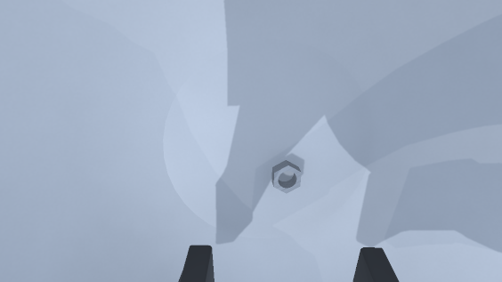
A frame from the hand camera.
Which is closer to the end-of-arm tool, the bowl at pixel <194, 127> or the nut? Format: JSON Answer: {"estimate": "nut"}
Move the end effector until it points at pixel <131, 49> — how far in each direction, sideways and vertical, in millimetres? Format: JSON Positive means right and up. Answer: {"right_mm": -44, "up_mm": 67}
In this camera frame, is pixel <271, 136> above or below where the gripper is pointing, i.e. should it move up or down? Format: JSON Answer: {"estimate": "up"}
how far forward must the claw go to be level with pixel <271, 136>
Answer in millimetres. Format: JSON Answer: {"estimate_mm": 26}
